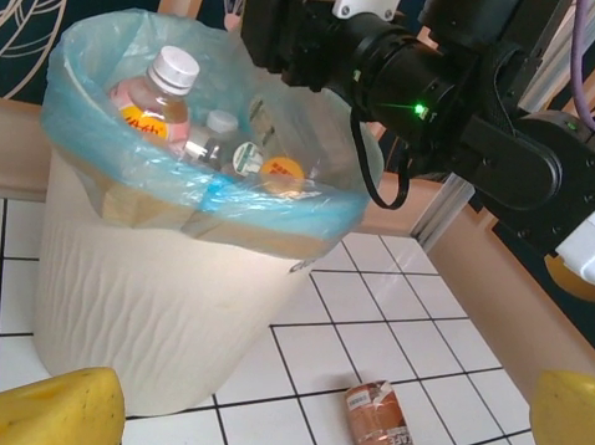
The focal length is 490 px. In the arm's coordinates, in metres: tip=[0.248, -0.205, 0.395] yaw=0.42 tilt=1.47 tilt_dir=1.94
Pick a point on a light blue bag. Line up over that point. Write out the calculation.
Light blue bag: pixel (107, 49)
Going straight down, the gripper lands: below the picture
Error right in the picture ≈ -0.142 m
Error up in the picture ≈ 0.332 m
Picture right, in the arm's axes = (cos(yaw), sin(yaw)) = (cos(0.42), sin(0.42)) = (0.913, 0.408)
Picture up, in the arm's axes = (-sin(yaw), cos(yaw)) = (-0.408, 0.913)
Move = error right × picture right + error up × picture up = -0.142 × (0.913, 0.408) + 0.332 × (-0.408, 0.913) = (-0.265, 0.245) m
Target = tip + move = (0.248, -0.205) + (-0.265, 0.245) = (-0.017, 0.040) m
Distance to move = √((-0.265)² + 0.245²) = 0.361 m
Lined up to begin with (within 0.02 m)? 0.361 ≥ 0.02, so no
